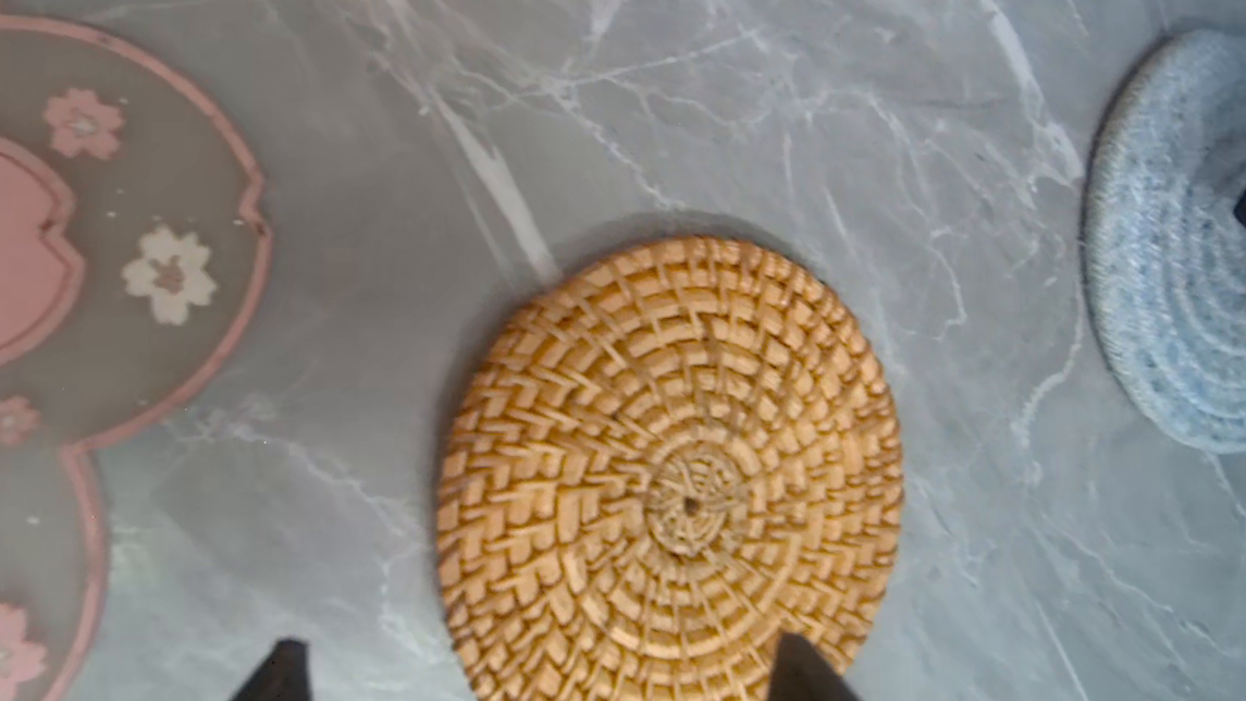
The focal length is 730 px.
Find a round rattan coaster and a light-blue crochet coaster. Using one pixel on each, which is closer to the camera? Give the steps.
Round rattan coaster: at (673, 449), depth ≈ 15.1 cm
Light-blue crochet coaster: at (1224, 344), depth ≈ 19.7 cm
Compare the depths: 15.1 < 19.7
Closer: round rattan coaster
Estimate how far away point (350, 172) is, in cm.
13.4
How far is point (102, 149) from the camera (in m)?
0.121
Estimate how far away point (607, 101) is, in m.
0.149
